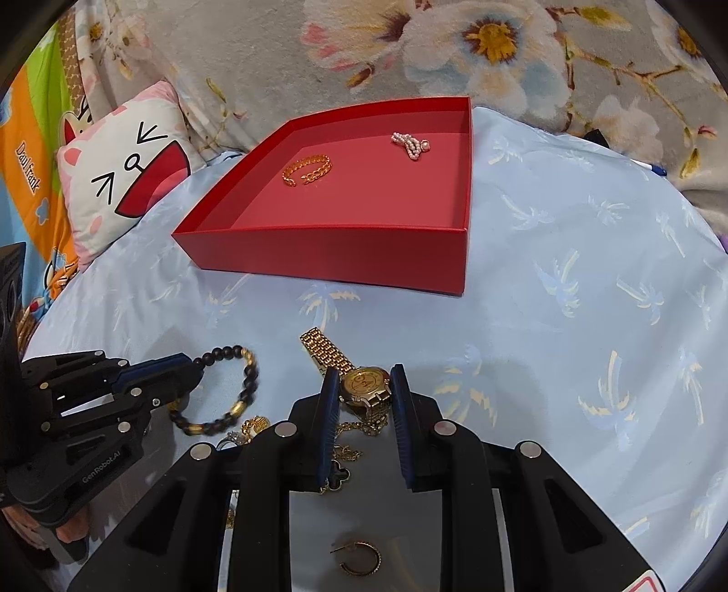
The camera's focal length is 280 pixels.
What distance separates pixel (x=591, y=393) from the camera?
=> ~0.105 m
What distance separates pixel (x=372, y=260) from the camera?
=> ~0.155 m
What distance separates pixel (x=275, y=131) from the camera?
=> ~0.301 m
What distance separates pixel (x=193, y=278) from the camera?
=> ~0.231 m
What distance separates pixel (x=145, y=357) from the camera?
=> ~0.175 m
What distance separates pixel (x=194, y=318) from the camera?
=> ~0.193 m
